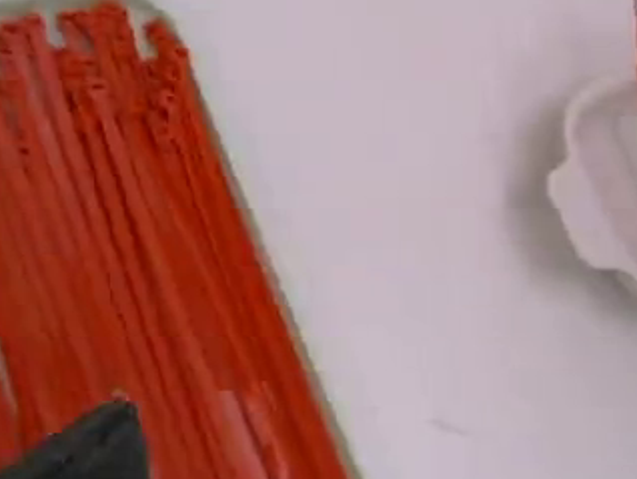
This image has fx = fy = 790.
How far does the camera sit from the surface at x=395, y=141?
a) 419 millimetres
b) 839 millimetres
a)
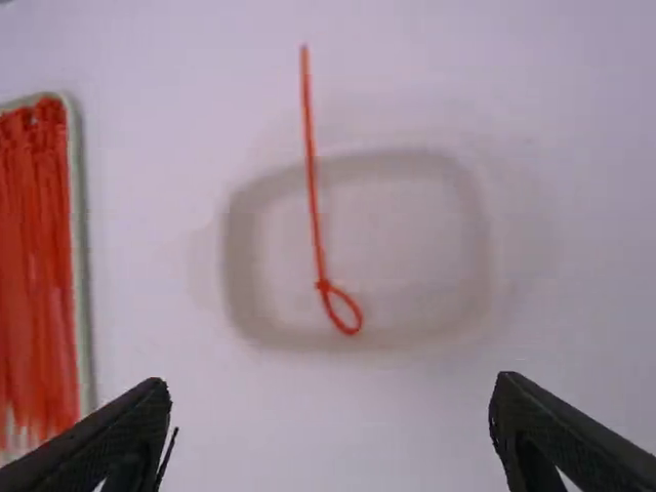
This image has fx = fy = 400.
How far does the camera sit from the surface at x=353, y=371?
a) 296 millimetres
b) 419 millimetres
a)
